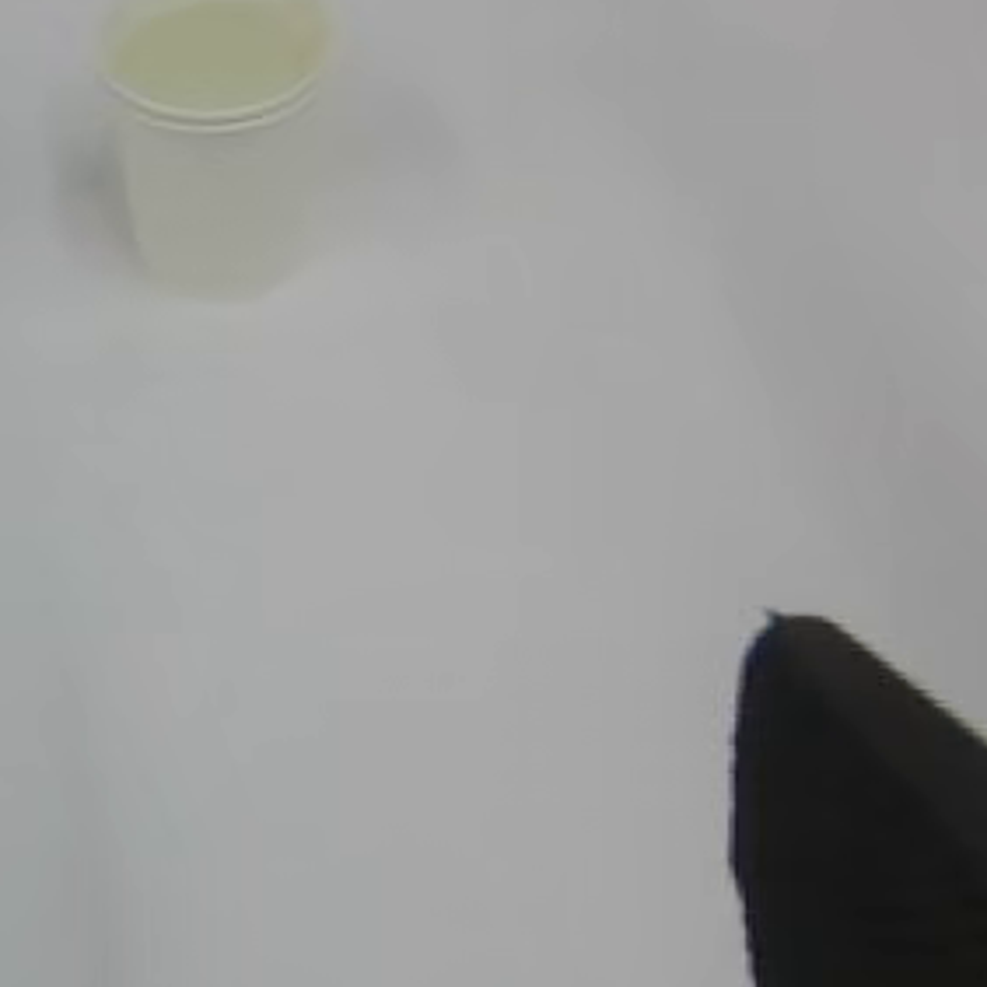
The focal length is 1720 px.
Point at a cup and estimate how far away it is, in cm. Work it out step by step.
Position in the image: (218, 47)
Edge pixels: (115, 117), (317, 141)
Apparent size = sqrt((317 - 115)^2 + (141 - 117)^2) = 203 px
Physical size ≈ 5.4 cm
Depth = focal length * physical size / apparent size = 1720 * 5.4 / 203 = 45.8 cm
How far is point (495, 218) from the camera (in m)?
0.51
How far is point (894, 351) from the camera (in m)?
0.47
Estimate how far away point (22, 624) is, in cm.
41.3
